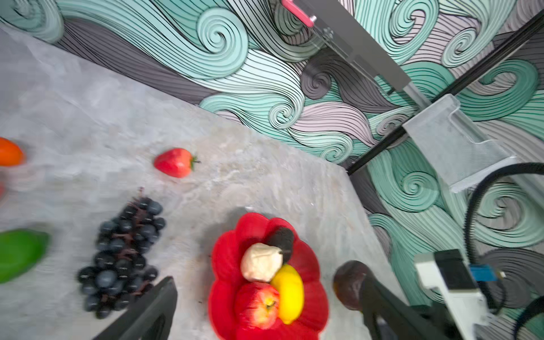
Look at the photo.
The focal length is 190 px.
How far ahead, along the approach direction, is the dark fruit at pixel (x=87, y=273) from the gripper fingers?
Around 9.6cm
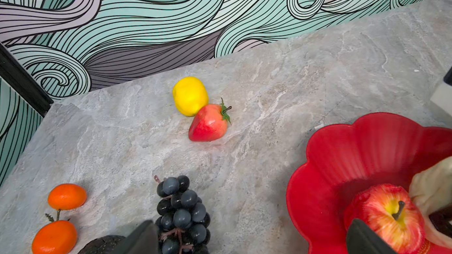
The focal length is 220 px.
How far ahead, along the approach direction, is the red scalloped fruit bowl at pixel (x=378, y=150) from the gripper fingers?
Around 18.1cm
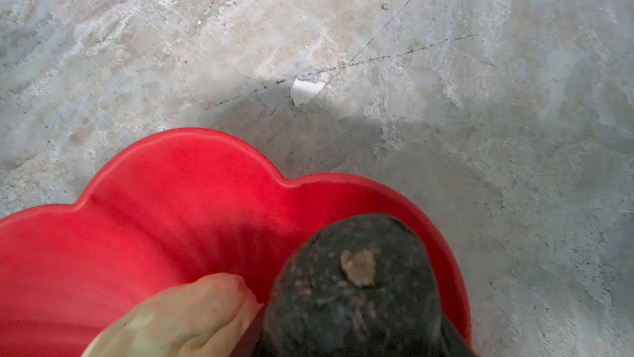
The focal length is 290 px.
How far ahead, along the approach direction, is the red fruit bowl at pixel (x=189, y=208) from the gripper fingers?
Around 4.8cm
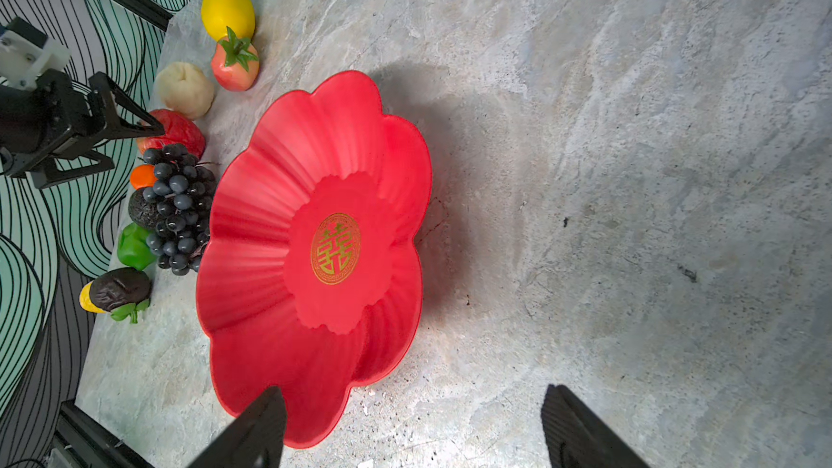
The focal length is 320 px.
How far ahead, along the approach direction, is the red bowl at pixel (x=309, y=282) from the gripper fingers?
Around 17.2cm
